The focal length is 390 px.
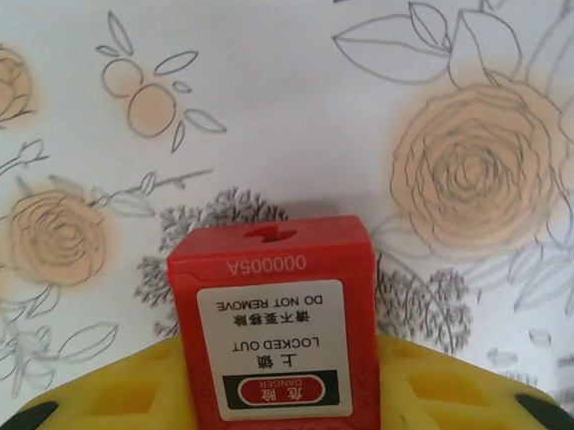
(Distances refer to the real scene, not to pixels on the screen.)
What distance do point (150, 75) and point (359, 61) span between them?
0.160 ft

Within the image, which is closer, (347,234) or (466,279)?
(347,234)

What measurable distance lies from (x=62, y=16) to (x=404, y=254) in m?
0.099

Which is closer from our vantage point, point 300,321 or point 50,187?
point 300,321

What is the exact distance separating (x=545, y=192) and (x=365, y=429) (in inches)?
2.65

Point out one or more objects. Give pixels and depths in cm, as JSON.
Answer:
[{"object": "red padlock", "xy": [275, 338], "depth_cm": 7.4}]

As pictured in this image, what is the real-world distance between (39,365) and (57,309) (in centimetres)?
1.9

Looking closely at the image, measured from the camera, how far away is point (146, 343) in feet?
0.347

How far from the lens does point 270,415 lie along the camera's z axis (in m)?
0.079

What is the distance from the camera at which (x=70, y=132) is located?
9.4cm

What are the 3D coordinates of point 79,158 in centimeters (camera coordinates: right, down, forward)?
(-5.2, -1.4, 9.6)

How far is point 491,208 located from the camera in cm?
9.3

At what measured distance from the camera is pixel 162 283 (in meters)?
0.102

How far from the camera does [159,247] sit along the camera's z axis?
100 mm

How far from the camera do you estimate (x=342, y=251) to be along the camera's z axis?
0.070 metres

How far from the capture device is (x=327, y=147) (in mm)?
92

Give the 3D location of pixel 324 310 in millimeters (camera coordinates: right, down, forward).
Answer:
(7, 18, 73)
